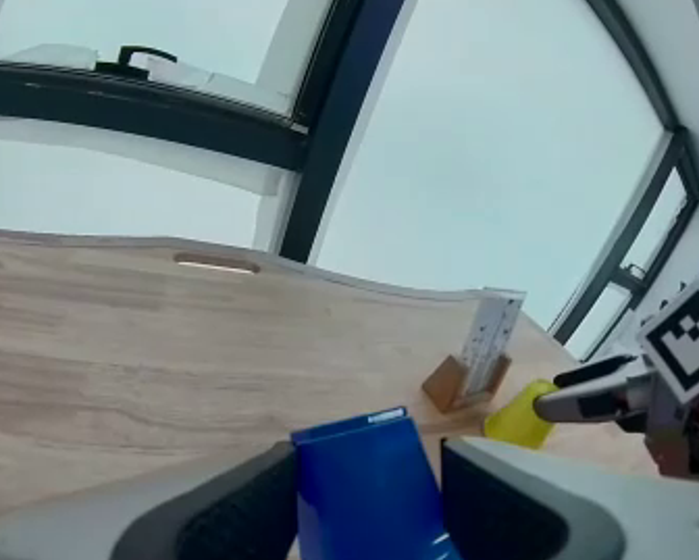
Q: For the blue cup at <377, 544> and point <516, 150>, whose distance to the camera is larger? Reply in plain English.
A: The more distant is point <516, 150>.
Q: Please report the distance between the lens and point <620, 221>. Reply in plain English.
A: The camera is 53 inches from point <620, 221>.
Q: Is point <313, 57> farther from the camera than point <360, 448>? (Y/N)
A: Y
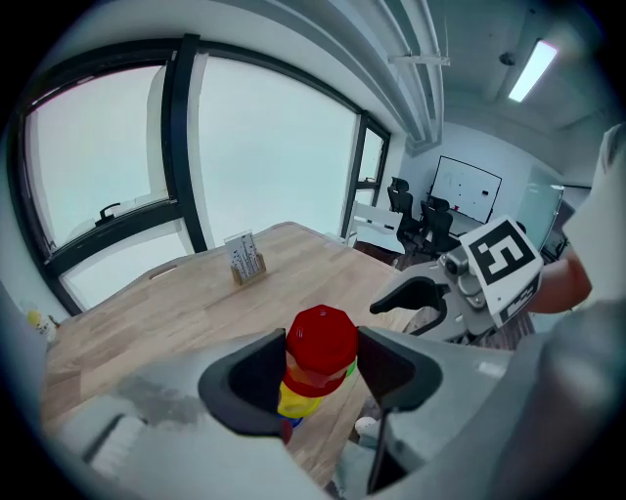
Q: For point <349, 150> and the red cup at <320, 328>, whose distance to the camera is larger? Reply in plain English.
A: The more distant is point <349, 150>.
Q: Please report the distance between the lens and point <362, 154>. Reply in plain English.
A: The camera is 60 inches from point <362, 154>.
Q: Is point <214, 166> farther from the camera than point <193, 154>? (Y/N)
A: Y
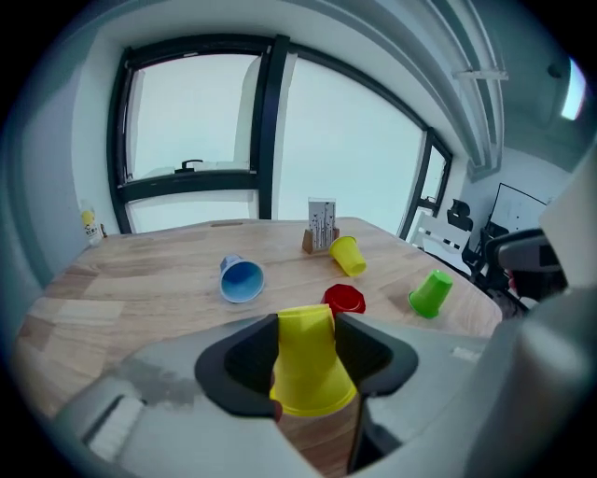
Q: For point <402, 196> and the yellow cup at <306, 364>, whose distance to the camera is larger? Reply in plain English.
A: The more distant is point <402, 196>.
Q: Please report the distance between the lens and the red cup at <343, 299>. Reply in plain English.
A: The camera is 6 inches from the red cup at <343, 299>.
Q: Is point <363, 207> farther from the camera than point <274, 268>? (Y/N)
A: Y
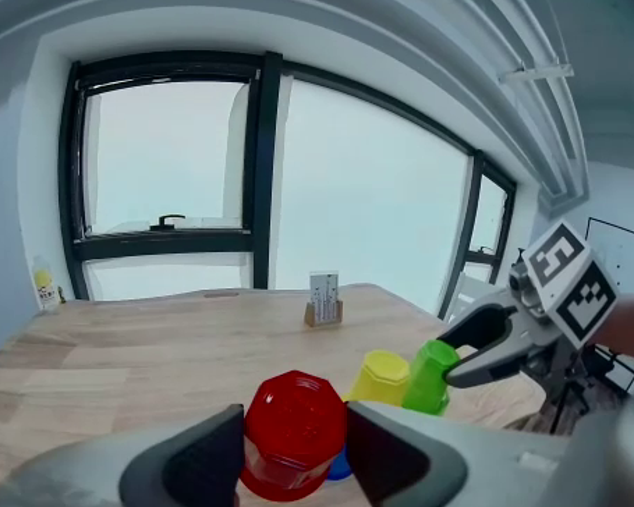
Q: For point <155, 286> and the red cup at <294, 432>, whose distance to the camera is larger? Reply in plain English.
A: The more distant is point <155, 286>.
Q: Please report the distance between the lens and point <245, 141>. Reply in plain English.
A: The camera is 34 inches from point <245, 141>.
